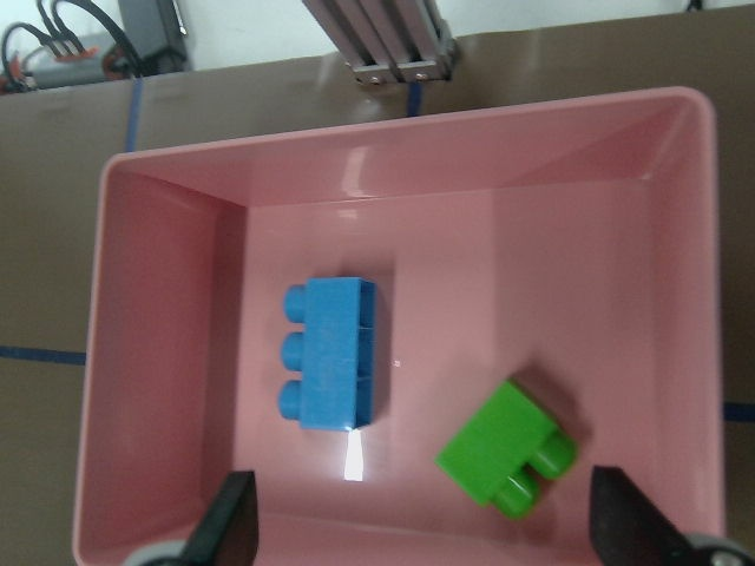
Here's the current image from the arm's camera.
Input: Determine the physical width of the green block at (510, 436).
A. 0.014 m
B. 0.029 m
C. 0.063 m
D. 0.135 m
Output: C. 0.063 m
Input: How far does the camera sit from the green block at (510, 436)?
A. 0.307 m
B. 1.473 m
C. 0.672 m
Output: A. 0.307 m
